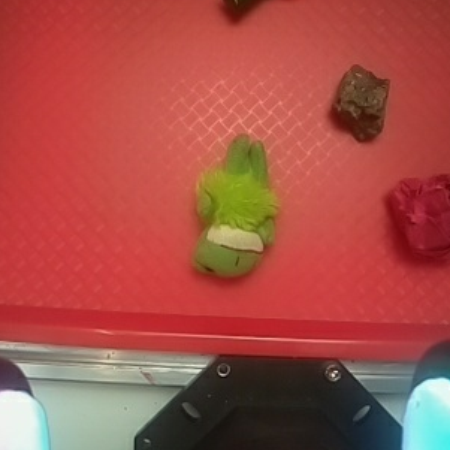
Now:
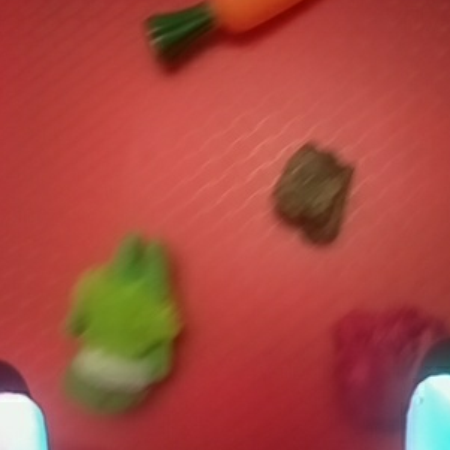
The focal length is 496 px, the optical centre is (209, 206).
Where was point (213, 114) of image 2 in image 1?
[273, 51]
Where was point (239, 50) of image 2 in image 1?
[288, 1]
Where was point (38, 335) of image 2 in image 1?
[153, 235]
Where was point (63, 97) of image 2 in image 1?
[148, 45]
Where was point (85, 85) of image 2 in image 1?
[166, 34]
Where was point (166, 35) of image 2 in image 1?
out of view
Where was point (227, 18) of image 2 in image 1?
out of view
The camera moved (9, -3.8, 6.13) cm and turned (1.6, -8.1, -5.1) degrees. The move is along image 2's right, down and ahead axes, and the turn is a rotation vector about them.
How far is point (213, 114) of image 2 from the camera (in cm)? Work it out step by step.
Same point in image 1: (273, 51)
Lens distortion: small
Corrected for the turn = (273, 51) rotated by (-1.6, 8.1, 5.1) degrees = (359, 71)
Shift in x = 359 - 213 = 146 px
Pixels from centre = 359 - 209 = 150 px
Depth = (focal length · move right - pixels from centre · move ahead) / shift = (496 · 9 - 150 · 6.13) / 146 = (4464 - 919.5) / 146 = 3544.5 / 146 = 24.3 cm
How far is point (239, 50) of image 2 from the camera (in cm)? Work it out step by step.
Same point in image 1: (288, 1)
Lens distortion: small
Corrected for the turn = (288, 1) rotated by (-1.6, 8.1, 5.1) degrees = (379, 21)
Shift in x = 379 - 239 = 140 px
Pixels from centre = 379 - 209 = 170 px
Depth = (focal length · move right - pixels from centre · move ahead) / shift = (496 · 9 - 170 · 6.13) / 140 = (4464 - 1042.1) / 140 = 3421.9 / 140 = 24.4 cm
